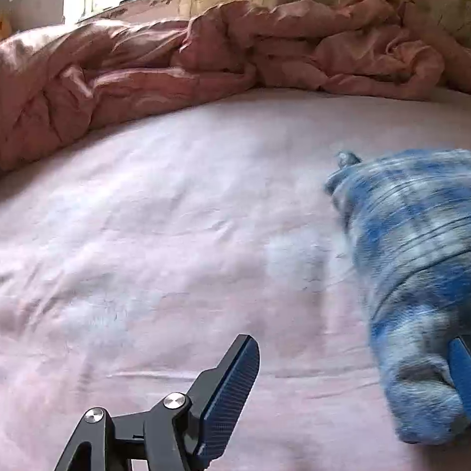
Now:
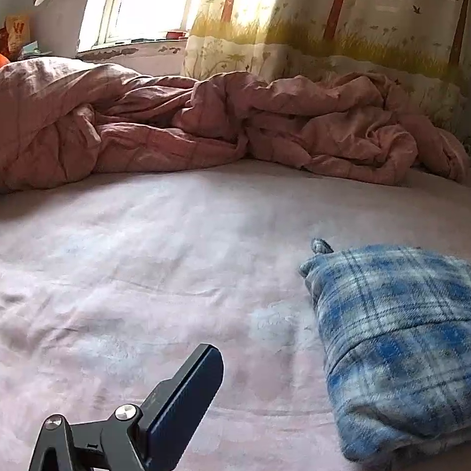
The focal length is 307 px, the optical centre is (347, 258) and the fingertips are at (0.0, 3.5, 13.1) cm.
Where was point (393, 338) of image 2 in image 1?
[459, 266]
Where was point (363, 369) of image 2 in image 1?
[418, 314]
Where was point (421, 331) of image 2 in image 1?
out of view
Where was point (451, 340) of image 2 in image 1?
out of view
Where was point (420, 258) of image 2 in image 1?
out of view
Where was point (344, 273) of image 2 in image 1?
[381, 182]
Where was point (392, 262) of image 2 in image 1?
[442, 165]
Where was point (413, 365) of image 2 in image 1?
out of view
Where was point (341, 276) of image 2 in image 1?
[378, 186]
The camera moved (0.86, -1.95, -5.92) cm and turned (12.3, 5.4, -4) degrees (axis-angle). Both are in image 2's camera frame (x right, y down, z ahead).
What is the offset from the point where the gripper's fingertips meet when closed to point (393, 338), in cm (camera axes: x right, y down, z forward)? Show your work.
Match in image 1: (459, 266)
Lens distortion: too large to triangulate
Depth by eye ≈ 18.8 cm
Right of the camera = (x - centre x) × depth / focal length = (393 - 347) × 18.8 / 307 = 2.8 cm
Down from the camera = (y - centre y) × depth / focal length = (338 - 258) × 18.8 / 307 = 4.9 cm
From the fingertips = (right, down, depth) - fingertips = (2.8, 4.9, 18.8) - (0.0, 3.5, 13.1) = (2.8, 1.4, 5.7) cm
Is that point where the fingertips would close? no
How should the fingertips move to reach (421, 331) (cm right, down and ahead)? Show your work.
Match in image 1: out of view, so can't triangulate
Depth by eye ≈ 19.0 cm
Right of the camera ≈ 4.7 cm
Down from the camera ≈ 4.7 cm
From the fingertips = (right, down, depth) - fingertips = (4.7, 4.7, 19.0) - (0.0, 3.5, 13.1) = (4.7, 1.2, 5.9) cm
Is that point where the fingertips would close? no
